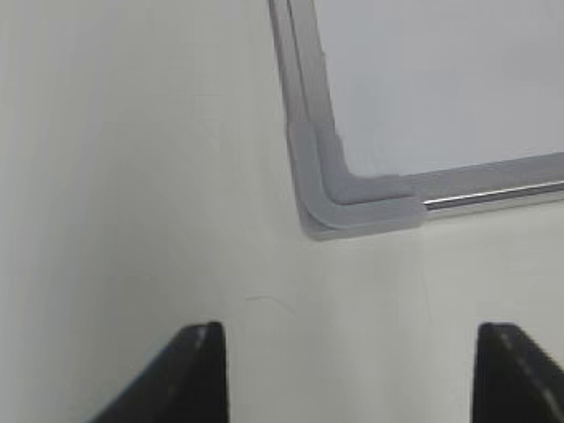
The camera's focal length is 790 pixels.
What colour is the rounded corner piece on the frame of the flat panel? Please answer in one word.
Grey
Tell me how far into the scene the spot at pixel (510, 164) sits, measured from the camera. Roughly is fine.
0.31 m.
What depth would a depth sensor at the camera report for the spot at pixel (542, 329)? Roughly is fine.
0.30 m.
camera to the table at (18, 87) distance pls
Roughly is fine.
0.33 m.
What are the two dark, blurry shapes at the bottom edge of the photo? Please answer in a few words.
Gripper fingers
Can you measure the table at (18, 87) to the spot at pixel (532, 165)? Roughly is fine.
0.21 m.
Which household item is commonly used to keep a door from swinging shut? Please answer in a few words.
A doorstop
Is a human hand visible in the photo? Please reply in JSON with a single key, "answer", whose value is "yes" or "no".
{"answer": "no"}
